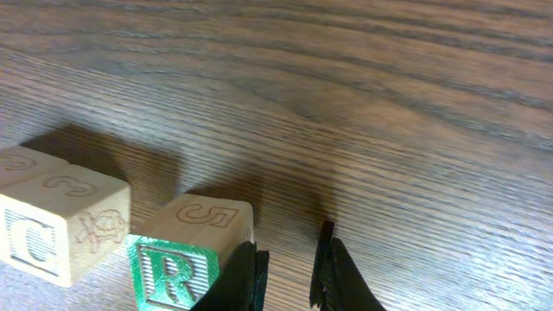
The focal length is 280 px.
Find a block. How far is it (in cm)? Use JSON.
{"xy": [66, 207], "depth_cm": 9.1}
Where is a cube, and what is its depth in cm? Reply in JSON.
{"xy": [26, 163], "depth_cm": 11.0}
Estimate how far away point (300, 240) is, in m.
0.102
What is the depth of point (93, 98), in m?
0.107
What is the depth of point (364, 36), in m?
0.079
